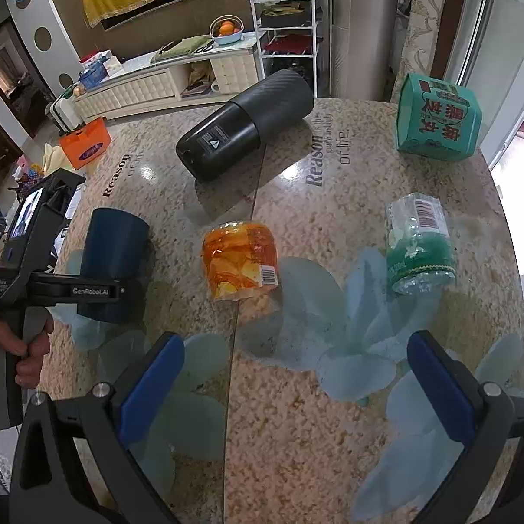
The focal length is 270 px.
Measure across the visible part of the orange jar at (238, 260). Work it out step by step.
Actual size ≈ 6.3 cm
Edges: (203, 266), (277, 254)
Apparent size = sqrt((277 - 203)^2 + (266 - 254)^2) = 75 px
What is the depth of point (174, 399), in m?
0.215
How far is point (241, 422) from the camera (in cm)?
20.6
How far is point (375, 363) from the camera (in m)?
0.221
